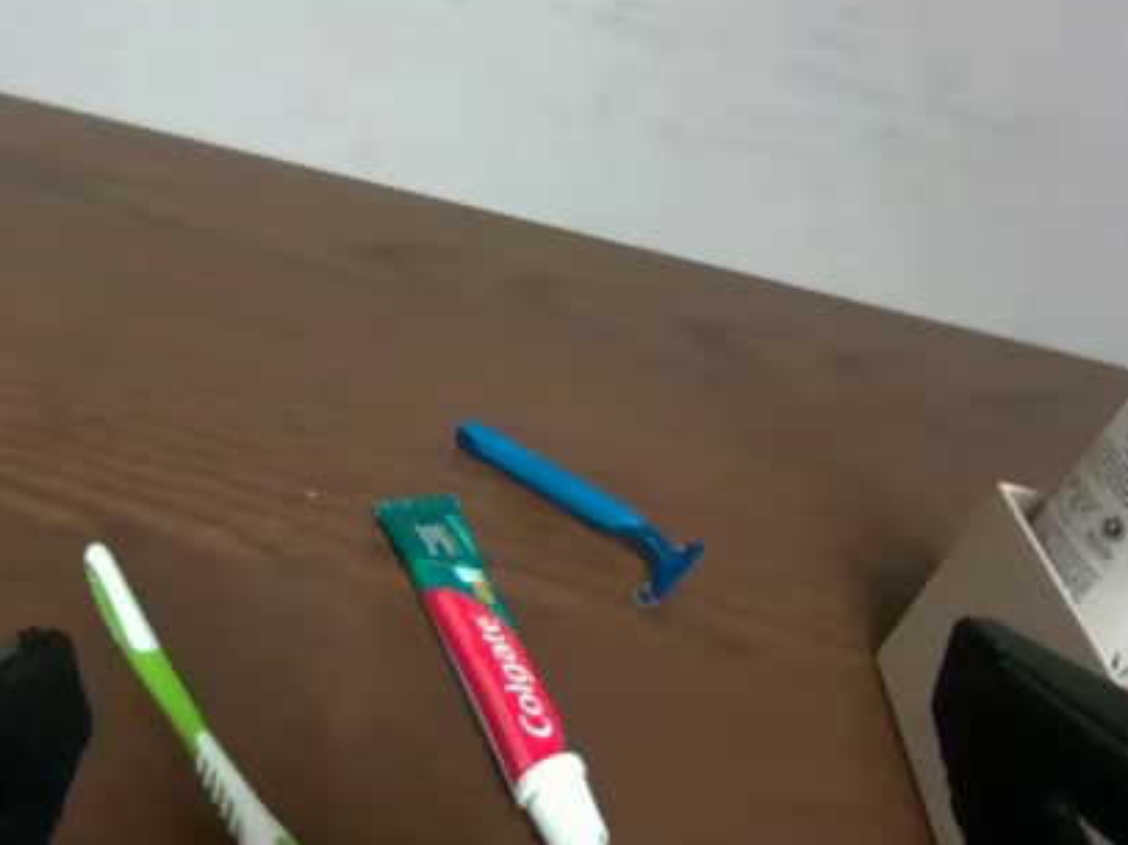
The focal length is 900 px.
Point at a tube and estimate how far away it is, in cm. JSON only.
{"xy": [422, 519], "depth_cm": 33.4}
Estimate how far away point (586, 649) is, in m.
0.32
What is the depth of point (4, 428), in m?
0.34
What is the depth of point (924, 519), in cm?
43.8
